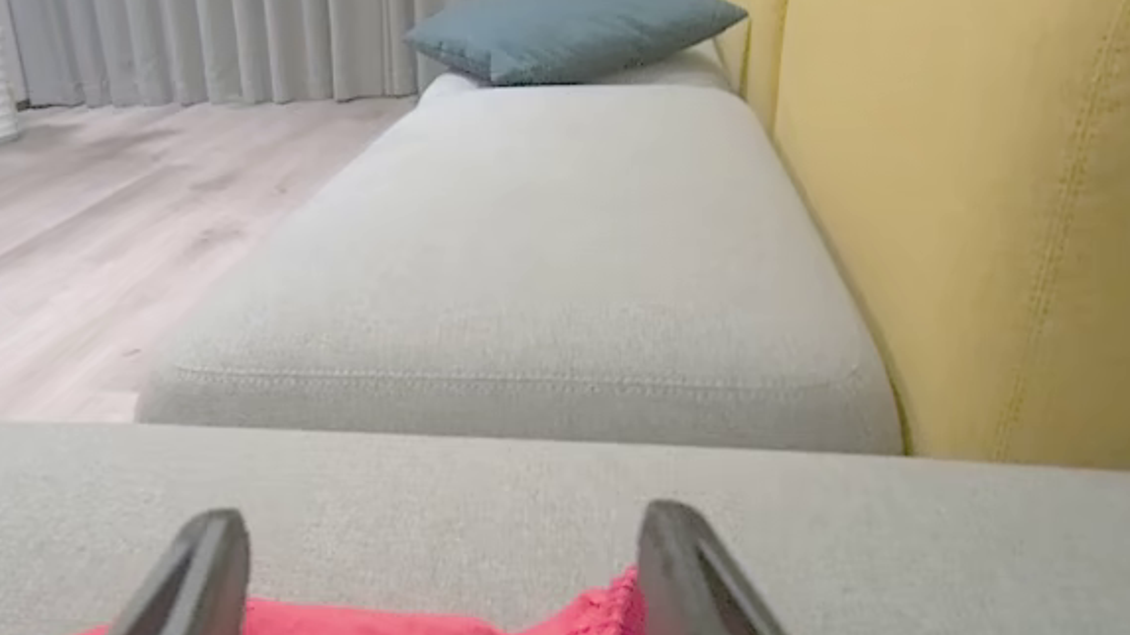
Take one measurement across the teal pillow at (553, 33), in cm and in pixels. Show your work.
Physical size ≈ 52.6 cm
Edges: (430, 57), (727, 1)
Size in the image = √((727 − 430)² + (57 − 1)²) = 302 px
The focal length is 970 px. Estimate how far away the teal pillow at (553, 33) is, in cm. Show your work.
Distance from the camera = focal length × physical size ÷ size in the image = 970 × 52.6 ÷ 302 = 168.9 cm
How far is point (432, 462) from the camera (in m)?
0.486
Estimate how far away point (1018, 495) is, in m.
0.432
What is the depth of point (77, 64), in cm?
395.0
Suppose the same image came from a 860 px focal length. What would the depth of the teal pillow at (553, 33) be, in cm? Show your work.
Distance from the camera = focal length × physical size ÷ size in the image = 860 × 52.6 ÷ 302 = 149.8 cm
